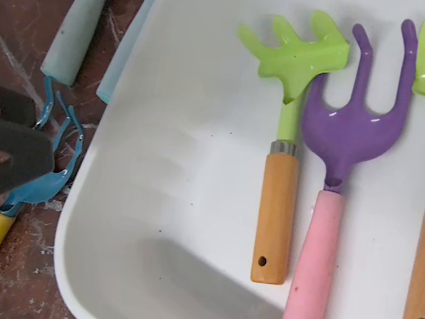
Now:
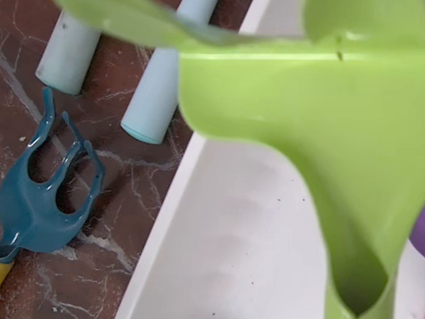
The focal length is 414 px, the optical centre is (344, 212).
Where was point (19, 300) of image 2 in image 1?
[17, 249]
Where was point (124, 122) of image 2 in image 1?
[99, 90]
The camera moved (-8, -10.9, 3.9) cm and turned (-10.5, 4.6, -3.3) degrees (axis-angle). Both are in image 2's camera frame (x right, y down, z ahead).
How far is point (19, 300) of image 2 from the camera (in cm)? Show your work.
In image 1: (17, 249)
Lens distortion: small, but non-square pixels can throw off triangulation
Estimated depth ≈ 29.6 cm
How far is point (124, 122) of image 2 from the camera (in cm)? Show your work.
In image 1: (99, 90)
Lens distortion: small, but non-square pixels can throw off triangulation
Estimated depth ≈ 25.4 cm
